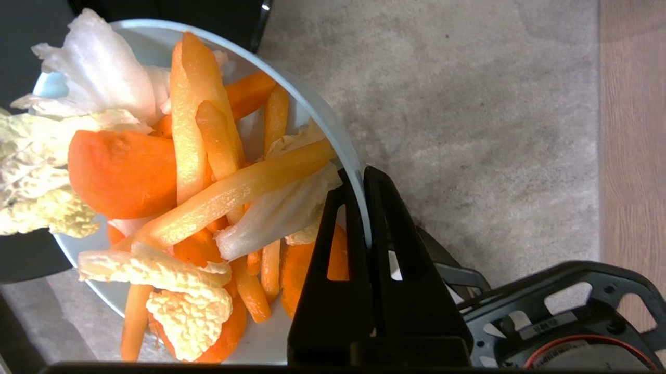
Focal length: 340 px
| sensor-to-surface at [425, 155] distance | 28.8 in. |
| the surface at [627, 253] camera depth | 29.4 in. |
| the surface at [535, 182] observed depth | 28.4 in. |
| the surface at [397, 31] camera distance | 25.5 in. |
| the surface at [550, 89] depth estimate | 25.6 in. |
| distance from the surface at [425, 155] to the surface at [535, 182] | 9.6 in. |
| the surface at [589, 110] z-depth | 25.8 in. |
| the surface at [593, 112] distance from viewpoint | 25.9 in. |
